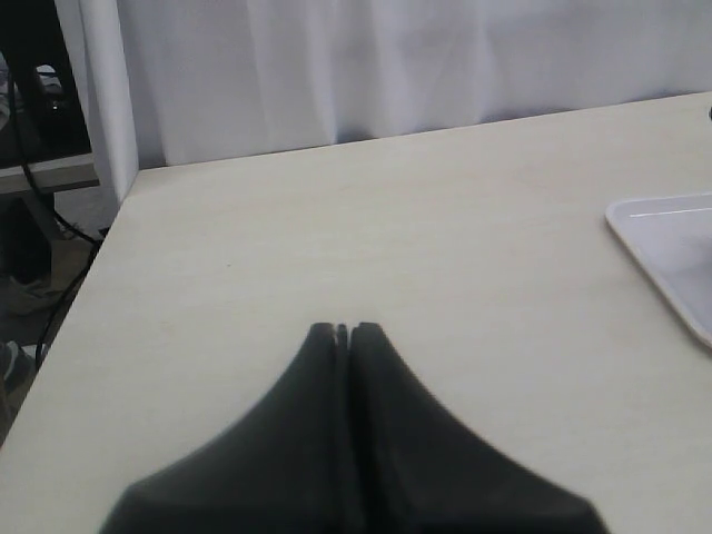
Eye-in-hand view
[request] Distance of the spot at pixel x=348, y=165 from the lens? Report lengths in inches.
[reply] 24.3 in
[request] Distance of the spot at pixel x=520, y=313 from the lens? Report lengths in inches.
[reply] 15.3 in
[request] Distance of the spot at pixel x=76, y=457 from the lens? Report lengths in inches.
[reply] 12.9 in
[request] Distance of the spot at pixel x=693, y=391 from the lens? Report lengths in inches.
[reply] 12.6 in
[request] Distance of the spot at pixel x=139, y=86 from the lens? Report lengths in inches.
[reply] 23.9 in
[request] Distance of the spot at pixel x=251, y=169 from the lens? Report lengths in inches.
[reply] 24.9 in
